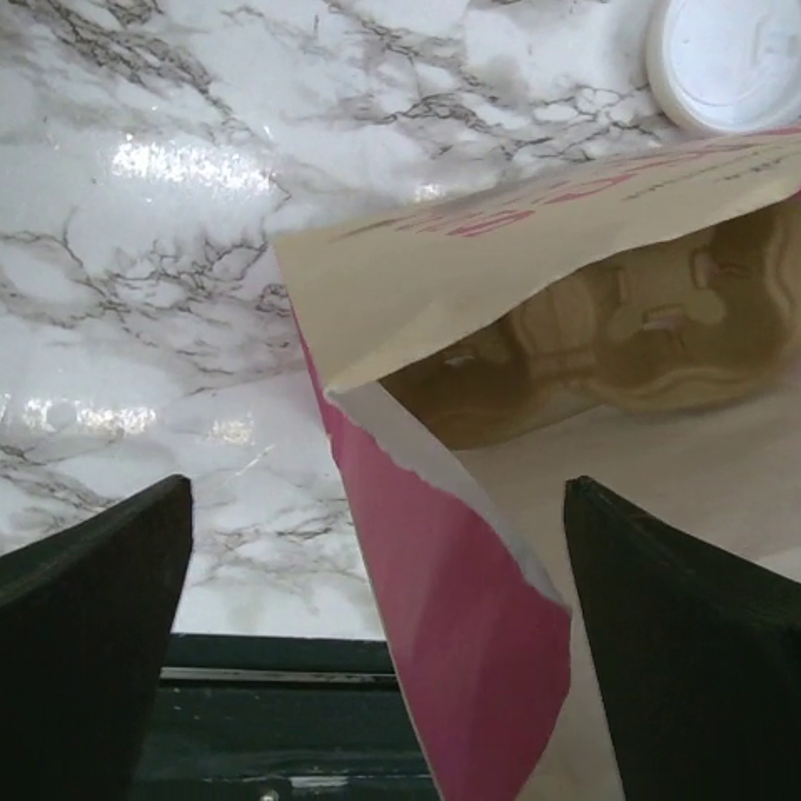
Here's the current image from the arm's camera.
The brown cup carrier: left or right of the hand?
Answer:
right
The white lid closer than 50 centimeters to the fingertips? Write 1 for yes and 0 for no.
Answer:
1
How far does the TCP still need to travel forward to reach the level of the brown cup carrier in centimeters? No need to be exact.
Answer:
15 centimeters
